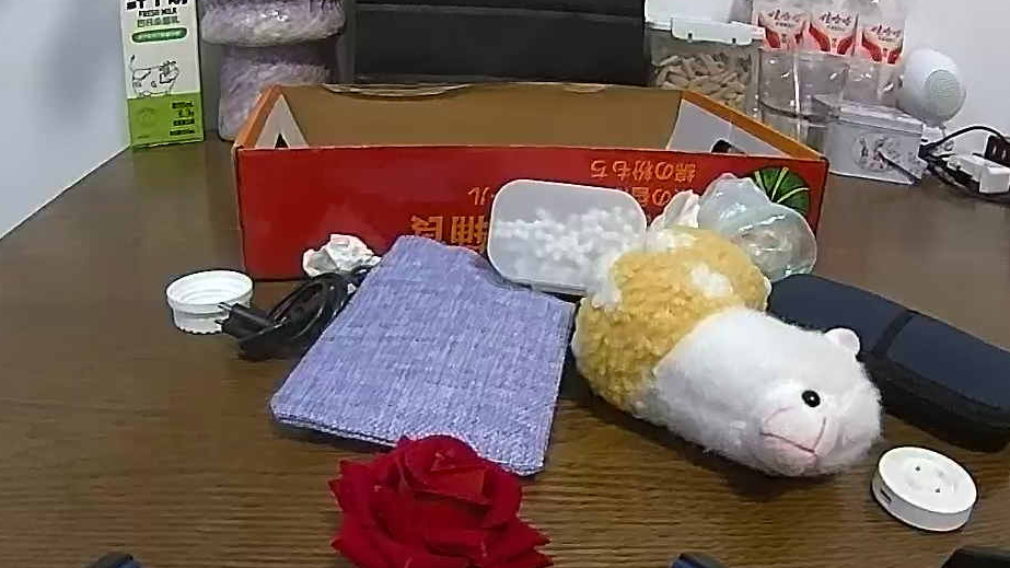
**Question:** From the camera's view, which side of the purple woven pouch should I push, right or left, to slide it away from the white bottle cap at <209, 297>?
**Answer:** left

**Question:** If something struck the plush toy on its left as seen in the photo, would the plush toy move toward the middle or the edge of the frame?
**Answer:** the edge

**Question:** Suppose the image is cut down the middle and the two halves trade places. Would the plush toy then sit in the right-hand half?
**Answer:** no

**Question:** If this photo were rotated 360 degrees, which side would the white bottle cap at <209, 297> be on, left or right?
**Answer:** left

